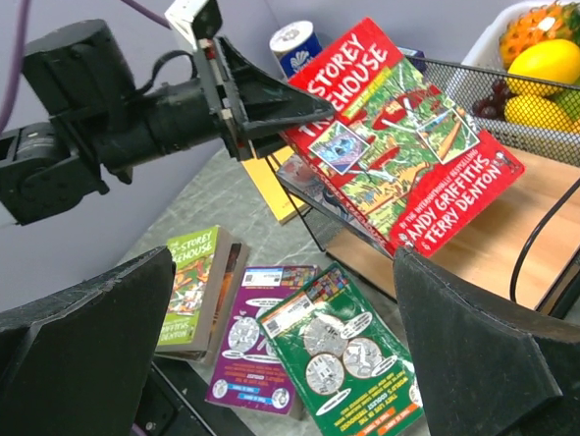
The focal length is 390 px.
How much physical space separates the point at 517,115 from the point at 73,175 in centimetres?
51.3

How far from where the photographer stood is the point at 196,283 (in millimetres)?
605

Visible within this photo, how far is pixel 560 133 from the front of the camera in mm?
427

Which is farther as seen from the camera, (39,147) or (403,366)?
(403,366)

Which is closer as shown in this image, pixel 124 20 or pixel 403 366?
pixel 403 366

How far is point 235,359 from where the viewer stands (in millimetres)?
525

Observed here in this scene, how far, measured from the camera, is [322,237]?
615 mm

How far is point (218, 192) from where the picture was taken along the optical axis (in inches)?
30.96

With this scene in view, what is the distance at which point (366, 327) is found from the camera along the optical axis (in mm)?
460

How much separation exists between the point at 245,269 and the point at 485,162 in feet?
1.30

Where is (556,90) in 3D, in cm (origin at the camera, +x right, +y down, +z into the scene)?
(33.9, -16.1, 47.6)

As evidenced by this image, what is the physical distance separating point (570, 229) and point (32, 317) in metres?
0.36

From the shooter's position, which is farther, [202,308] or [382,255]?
[202,308]

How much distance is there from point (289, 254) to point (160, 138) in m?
0.33

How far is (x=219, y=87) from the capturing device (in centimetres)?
32.8

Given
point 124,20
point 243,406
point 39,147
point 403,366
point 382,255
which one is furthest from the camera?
point 124,20

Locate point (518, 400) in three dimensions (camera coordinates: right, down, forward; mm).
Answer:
(39, 31, 66)

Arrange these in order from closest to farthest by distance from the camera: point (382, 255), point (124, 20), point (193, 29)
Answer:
point (193, 29) → point (382, 255) → point (124, 20)

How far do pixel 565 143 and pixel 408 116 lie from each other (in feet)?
0.74

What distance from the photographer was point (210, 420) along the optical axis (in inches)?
20.54

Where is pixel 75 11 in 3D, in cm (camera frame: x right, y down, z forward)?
(-35.6, -34.2, 62.8)

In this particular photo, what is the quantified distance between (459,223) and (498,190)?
0.143ft

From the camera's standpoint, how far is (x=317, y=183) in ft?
1.36
